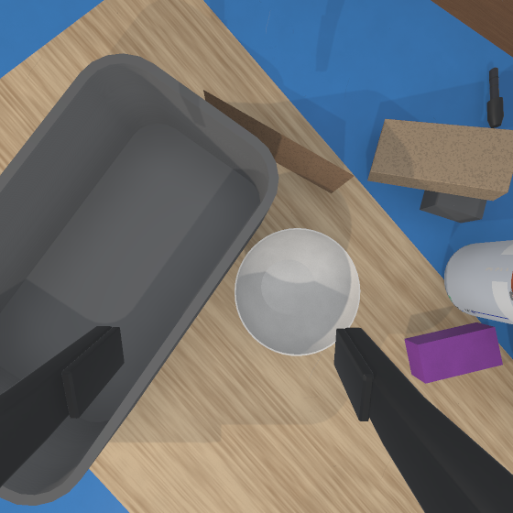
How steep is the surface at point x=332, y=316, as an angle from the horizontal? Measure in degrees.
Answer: ~61°
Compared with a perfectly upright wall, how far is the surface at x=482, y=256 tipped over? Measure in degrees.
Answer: ~0°
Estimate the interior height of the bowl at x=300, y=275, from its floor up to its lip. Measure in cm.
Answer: ~3.8 cm
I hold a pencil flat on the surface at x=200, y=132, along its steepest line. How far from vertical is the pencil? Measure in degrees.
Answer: ~0°
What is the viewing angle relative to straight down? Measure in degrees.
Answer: ~4°
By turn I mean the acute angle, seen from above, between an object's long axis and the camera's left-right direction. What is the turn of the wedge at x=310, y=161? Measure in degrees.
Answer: ~28°
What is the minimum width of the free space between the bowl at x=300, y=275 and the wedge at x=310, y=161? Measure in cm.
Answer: ~4.6 cm
